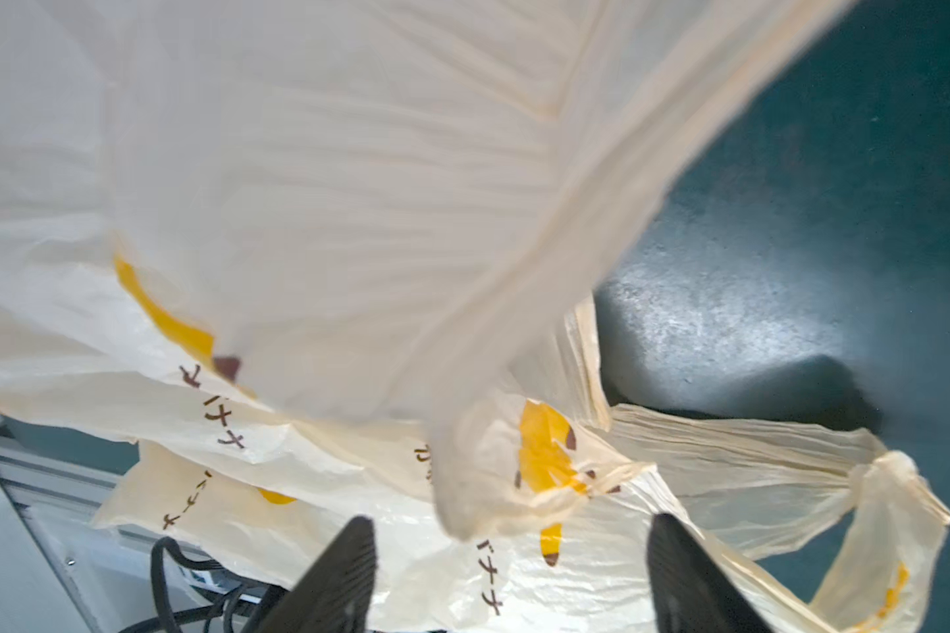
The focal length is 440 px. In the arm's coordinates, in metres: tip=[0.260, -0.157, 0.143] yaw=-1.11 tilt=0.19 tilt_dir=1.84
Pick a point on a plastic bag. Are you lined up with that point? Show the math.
Plastic bag: at (548, 591)
Where the gripper would land: (555, 322)
Offset right in the picture ≈ 0.005 m
Offset up in the picture ≈ -0.098 m
Picture right, in the arm's axes = (cos(yaw), sin(yaw)) = (cos(-1.11), sin(-1.11)) = (0.445, -0.896)
Picture up, in the arm's axes = (-sin(yaw), cos(yaw)) = (0.896, 0.445)
Move = offset right * picture right + offset up * picture up = 0.005 * (0.445, -0.896) + (-0.098) * (0.896, 0.445) = (-0.086, -0.048) m
Target = tip + move = (0.260, -0.157) + (-0.086, -0.048) = (0.174, -0.205) m
Distance to move = sqrt((-0.086)^2 + (-0.048)^2) = 0.098 m
Lined up (within 0.02 m)? 0.098 >= 0.02, so no
